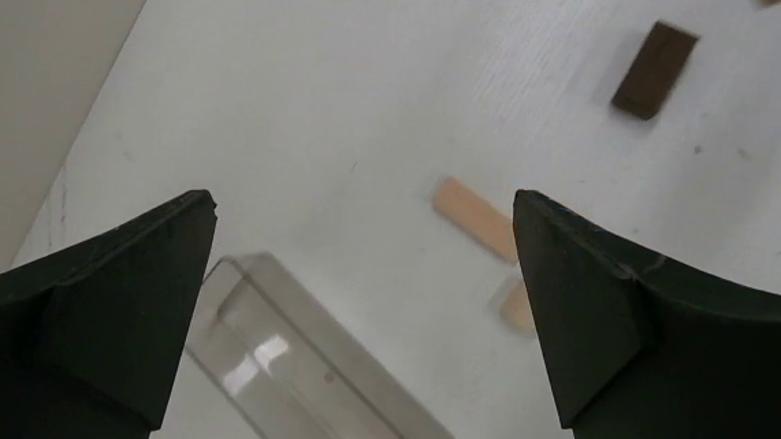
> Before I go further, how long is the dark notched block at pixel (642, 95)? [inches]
Maybe 2.5 inches.
